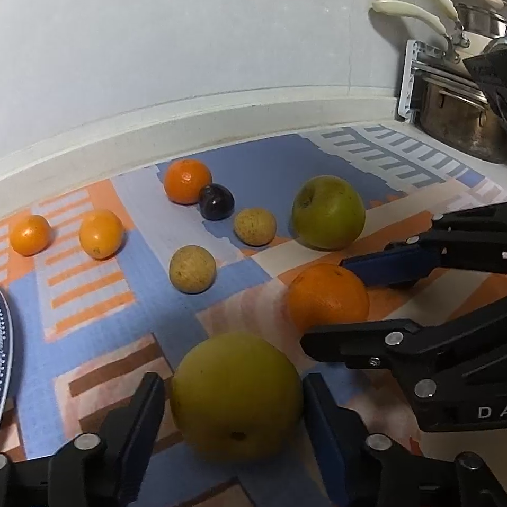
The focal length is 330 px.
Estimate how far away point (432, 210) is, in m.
0.254
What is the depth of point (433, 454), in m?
0.112
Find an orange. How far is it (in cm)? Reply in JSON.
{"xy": [325, 294], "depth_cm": 14.2}
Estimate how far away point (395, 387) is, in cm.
13.9
